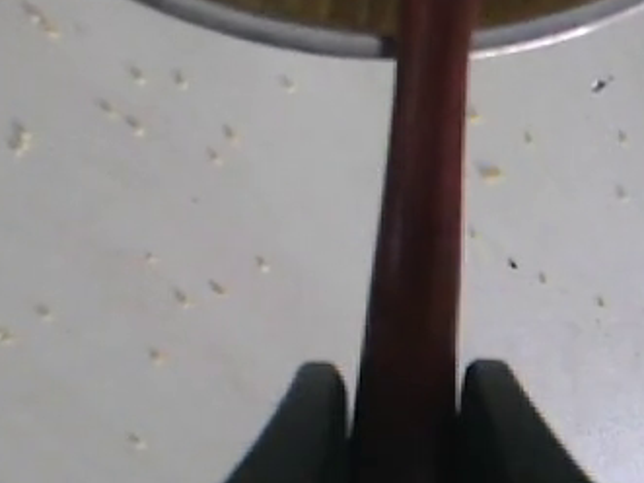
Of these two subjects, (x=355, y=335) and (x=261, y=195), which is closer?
(x=261, y=195)

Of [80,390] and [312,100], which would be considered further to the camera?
[80,390]

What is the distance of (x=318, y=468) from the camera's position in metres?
0.09

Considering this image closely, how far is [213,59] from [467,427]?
0.10 meters

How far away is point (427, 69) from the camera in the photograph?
102 millimetres

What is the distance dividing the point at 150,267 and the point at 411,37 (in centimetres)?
10.5

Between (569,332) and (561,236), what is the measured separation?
2.7 cm

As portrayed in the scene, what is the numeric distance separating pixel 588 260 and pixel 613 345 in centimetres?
2.7

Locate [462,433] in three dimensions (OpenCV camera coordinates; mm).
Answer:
(15, 20, 103)

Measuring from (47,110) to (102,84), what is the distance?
0.034 feet

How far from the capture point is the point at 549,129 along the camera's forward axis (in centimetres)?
19.4

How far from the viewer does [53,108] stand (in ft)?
0.57

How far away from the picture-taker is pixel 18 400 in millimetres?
205

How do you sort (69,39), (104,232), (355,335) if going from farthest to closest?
(355,335), (104,232), (69,39)

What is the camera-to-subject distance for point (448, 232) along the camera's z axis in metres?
0.10

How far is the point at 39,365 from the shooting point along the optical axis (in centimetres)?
20.1

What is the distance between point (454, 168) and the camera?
0.341 ft

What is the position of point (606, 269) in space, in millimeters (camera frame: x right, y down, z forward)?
(65, 7, 215)

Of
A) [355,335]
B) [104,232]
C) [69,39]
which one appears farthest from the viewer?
[355,335]

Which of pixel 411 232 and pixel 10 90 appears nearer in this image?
pixel 411 232

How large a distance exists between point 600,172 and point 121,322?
0.10 meters

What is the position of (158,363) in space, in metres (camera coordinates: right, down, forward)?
(-0.034, 0.025, 0.206)

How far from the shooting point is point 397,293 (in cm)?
10.5
